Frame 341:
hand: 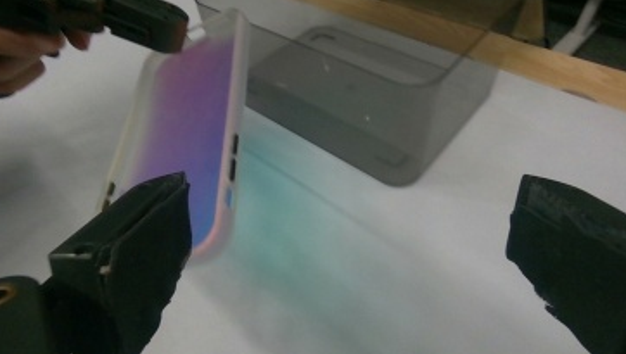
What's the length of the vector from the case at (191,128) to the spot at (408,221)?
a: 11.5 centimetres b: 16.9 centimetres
b: 16.9 centimetres
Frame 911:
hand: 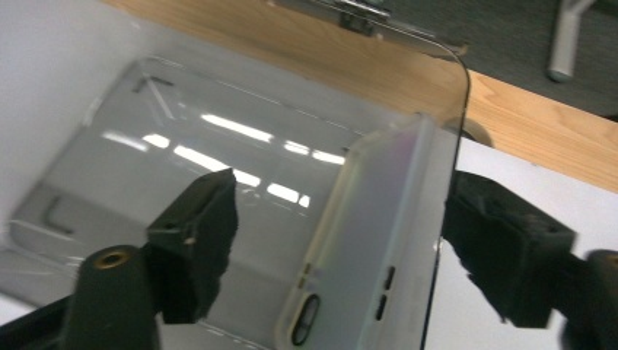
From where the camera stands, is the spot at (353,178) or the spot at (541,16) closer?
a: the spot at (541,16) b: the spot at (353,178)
b: the spot at (353,178)
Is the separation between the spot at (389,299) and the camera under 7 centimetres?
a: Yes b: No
b: No
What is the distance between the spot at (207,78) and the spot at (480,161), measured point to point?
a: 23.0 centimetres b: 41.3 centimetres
a: 23.0 centimetres
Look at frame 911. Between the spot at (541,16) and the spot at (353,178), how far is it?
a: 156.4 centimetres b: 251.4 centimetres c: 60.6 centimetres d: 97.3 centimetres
a: 156.4 centimetres
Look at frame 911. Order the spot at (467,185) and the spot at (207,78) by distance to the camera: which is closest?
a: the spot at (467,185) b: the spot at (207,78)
a: the spot at (467,185)
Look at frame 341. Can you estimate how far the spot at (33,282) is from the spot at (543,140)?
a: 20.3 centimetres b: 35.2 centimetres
b: 35.2 centimetres
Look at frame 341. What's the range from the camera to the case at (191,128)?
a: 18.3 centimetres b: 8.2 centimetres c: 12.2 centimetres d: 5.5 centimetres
a: 18.3 centimetres
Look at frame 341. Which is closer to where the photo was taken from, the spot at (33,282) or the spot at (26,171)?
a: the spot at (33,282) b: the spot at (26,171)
a: the spot at (33,282)
